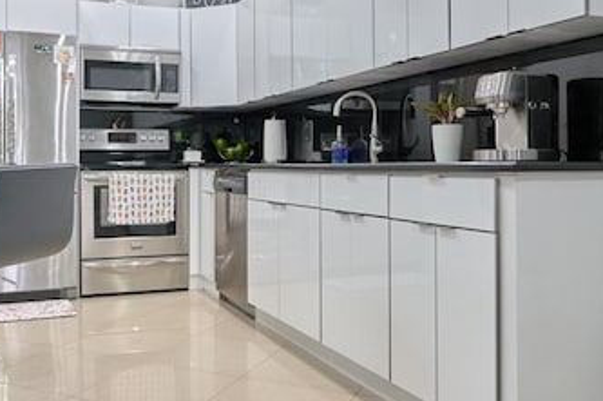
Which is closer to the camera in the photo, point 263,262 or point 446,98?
point 446,98

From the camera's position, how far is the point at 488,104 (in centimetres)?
222

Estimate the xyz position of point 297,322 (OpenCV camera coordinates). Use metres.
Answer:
(-0.03, 0.58, 2.99)

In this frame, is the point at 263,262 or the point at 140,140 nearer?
the point at 263,262

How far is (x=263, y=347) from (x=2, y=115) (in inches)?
92.4

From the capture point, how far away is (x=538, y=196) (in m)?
1.81

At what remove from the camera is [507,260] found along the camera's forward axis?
1805 millimetres

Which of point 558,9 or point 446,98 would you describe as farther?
point 446,98

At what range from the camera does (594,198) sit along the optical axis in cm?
193

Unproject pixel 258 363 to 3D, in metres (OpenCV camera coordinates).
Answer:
(-0.21, 0.77, 2.90)

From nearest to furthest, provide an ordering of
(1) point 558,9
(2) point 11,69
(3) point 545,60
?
(1) point 558,9
(3) point 545,60
(2) point 11,69

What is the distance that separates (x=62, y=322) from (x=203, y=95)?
203 cm

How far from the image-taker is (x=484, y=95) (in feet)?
7.25

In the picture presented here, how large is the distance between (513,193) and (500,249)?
0.17 m

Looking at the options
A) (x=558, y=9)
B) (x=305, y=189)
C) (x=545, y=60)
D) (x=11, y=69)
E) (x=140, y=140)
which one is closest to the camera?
(x=558, y=9)

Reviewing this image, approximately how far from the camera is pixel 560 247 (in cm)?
186

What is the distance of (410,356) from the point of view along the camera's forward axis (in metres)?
2.20

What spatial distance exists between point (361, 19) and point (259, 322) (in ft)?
5.81

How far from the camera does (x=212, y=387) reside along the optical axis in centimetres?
258

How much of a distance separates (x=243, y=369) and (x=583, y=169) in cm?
168

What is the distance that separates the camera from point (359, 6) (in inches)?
119

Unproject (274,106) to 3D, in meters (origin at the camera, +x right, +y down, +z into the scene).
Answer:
(-0.22, -0.72, 4.66)

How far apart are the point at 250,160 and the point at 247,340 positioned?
2006mm
